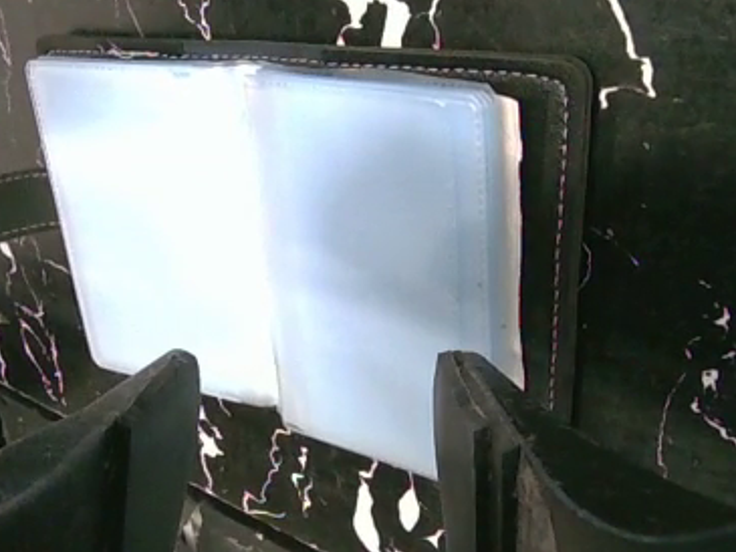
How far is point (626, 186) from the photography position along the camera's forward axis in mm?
148

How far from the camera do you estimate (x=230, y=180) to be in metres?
0.20

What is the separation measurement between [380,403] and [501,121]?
0.256 feet

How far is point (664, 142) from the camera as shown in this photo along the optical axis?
14.0 cm

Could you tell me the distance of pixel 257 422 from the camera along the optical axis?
243 mm

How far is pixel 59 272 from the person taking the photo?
0.28m

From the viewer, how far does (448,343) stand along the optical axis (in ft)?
0.58

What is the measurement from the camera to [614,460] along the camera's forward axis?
3.60 inches

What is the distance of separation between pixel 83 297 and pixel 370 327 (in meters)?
0.10

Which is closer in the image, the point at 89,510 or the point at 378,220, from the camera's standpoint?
the point at 89,510

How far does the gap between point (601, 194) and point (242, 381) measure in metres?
0.12

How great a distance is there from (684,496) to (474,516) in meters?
0.04

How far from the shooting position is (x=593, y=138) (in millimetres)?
147

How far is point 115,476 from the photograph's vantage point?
0.09 metres

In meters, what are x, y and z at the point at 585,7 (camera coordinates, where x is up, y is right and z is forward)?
(0.047, 0.038, 0.139)

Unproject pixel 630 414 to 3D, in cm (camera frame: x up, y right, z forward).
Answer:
(-2.9, 5.5, 16.7)

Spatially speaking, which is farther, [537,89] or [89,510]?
[537,89]

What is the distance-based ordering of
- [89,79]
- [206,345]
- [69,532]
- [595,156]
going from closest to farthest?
[69,532]
[595,156]
[89,79]
[206,345]

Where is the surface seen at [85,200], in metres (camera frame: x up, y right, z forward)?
(0.021, -0.079, 0.220)

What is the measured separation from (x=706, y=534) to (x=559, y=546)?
0.03 metres

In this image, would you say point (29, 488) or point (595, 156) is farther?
point (595, 156)

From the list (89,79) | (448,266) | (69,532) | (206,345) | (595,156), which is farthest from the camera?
(206,345)

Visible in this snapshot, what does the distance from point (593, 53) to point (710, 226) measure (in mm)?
37
